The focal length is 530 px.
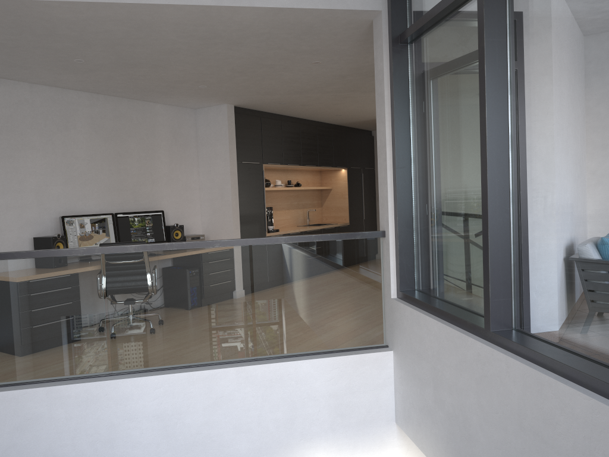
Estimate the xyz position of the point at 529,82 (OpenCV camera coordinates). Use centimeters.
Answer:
(105, -68, 246)

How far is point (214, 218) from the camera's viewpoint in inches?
296

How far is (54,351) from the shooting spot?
3.58m

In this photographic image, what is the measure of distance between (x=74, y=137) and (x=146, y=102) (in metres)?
1.19

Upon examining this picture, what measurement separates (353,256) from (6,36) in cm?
314

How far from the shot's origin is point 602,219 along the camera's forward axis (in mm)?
2065

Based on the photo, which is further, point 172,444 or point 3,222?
point 3,222

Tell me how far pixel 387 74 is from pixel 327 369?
2.19 metres

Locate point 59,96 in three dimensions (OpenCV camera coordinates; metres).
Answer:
(-2.71, -1.46, 5.85)

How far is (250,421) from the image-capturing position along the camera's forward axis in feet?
12.4

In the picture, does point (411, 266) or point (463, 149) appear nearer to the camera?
point (463, 149)

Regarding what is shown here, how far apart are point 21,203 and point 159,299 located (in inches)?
108

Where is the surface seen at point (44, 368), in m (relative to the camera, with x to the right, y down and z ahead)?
(-1.76, 0.95, 3.57)

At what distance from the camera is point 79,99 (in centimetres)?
605

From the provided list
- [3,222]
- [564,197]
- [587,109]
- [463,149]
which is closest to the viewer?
[587,109]

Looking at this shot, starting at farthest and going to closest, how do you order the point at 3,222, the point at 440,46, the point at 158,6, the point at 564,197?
the point at 3,222, the point at 158,6, the point at 440,46, the point at 564,197

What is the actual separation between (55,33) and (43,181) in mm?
2137

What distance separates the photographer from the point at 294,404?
3827mm

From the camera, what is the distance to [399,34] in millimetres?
3786

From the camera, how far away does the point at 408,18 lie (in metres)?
3.77

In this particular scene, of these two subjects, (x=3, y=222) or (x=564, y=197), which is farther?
(x=3, y=222)

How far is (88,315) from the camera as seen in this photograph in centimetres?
361

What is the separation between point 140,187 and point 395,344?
4223 millimetres
